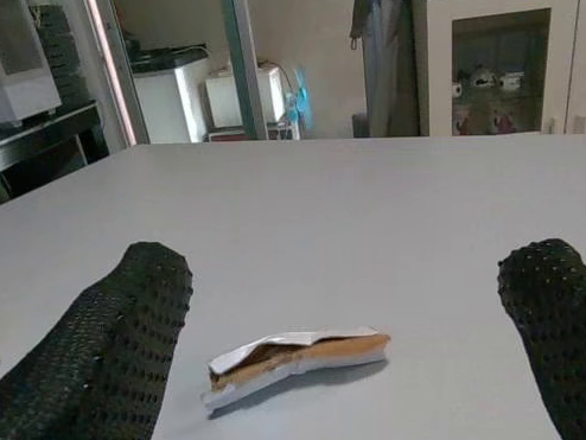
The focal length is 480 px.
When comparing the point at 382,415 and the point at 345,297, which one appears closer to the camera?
the point at 382,415

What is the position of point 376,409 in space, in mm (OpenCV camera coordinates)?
(39, 88, 221)

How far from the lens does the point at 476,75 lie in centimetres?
131.0

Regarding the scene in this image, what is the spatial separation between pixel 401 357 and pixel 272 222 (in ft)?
0.753

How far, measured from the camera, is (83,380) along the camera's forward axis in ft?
0.206

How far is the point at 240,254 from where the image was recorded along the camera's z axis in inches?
15.92

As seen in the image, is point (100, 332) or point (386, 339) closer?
point (100, 332)

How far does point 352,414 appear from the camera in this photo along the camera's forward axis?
0.221 meters

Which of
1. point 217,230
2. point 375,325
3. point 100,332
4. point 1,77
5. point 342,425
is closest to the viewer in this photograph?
point 100,332

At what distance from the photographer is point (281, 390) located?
241mm

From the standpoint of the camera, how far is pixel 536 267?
9.0cm

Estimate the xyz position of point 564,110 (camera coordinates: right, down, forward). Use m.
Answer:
(0.734, -0.296, 1.270)

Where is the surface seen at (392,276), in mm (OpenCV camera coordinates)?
(69, 39, 333)

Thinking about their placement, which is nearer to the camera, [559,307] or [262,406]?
[559,307]

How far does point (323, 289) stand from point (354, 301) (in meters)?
0.028

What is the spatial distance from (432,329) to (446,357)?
0.083ft

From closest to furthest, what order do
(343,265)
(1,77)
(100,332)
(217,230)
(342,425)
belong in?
(100,332), (342,425), (343,265), (217,230), (1,77)

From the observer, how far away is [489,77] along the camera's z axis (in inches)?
51.46

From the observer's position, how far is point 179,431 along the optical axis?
0.226m

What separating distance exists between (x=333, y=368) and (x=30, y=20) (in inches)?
54.13

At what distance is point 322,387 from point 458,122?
1.275m

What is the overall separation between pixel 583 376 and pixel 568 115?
4.665ft

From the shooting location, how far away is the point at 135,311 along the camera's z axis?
0.077 meters
